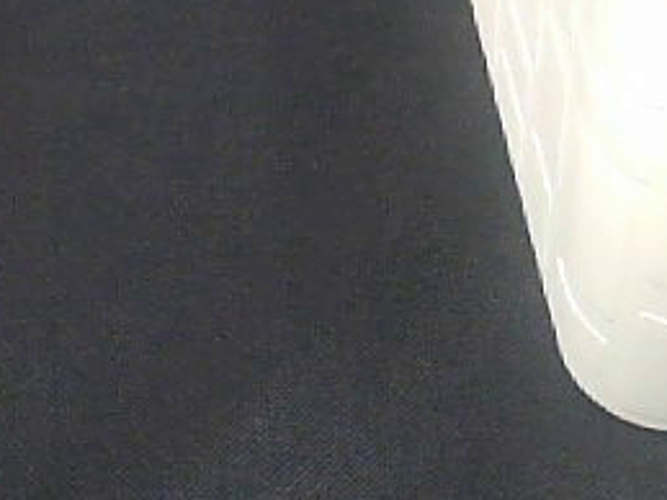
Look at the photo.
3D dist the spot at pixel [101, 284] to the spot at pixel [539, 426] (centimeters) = 15.5
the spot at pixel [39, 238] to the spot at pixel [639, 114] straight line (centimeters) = 23.4
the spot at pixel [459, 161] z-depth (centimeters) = 47.7
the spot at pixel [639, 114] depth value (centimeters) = 30.1
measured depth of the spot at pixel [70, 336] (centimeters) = 42.9
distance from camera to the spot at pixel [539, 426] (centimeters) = 40.8
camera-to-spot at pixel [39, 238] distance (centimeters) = 45.4
